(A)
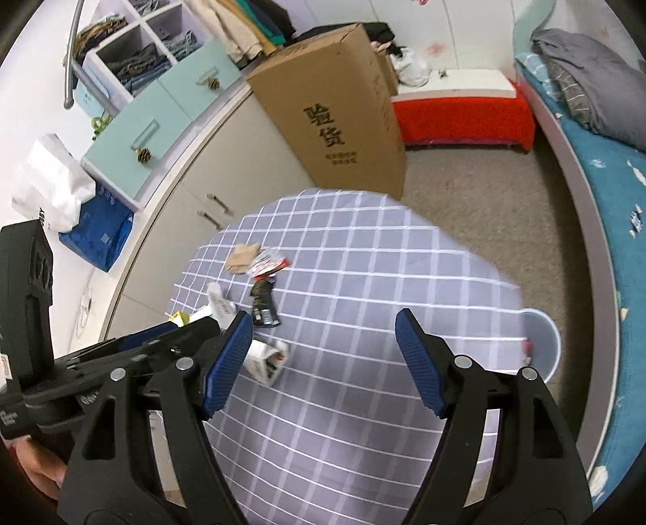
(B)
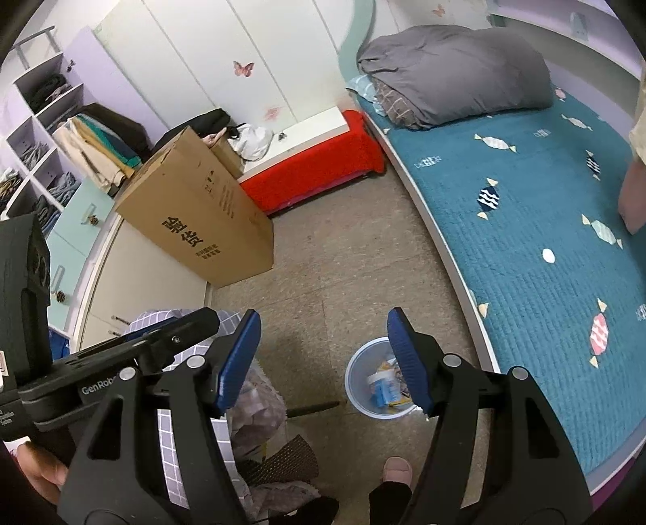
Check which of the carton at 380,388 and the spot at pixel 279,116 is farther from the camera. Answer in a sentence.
Comparing the spot at pixel 279,116 and the carton at 380,388, the more distant object is the spot at pixel 279,116.
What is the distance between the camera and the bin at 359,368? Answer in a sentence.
Along the camera's viewing axis, the bin at 359,368 is 721 millimeters out.
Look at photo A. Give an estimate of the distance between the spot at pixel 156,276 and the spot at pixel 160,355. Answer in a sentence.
In the real scene, the spot at pixel 156,276 and the spot at pixel 160,355 are separated by 661 millimeters, point to point.
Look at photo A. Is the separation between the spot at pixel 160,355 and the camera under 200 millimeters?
Yes.
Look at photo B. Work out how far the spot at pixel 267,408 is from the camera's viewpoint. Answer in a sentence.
The camera is separated from the spot at pixel 267,408 by 373 millimeters.
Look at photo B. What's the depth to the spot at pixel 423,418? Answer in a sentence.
The spot at pixel 423,418 has a depth from the camera of 687 millimeters.
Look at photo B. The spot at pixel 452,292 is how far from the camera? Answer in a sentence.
As far as I can tell, the spot at pixel 452,292 is 902 millimeters from the camera.
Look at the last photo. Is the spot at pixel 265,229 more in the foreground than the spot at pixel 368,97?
No.
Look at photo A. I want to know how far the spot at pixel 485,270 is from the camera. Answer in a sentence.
From where the picture was taken, the spot at pixel 485,270 is about 239 millimeters away.
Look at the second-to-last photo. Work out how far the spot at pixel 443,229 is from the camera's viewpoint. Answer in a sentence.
Along the camera's viewing axis, the spot at pixel 443,229 is 1033 millimeters out.
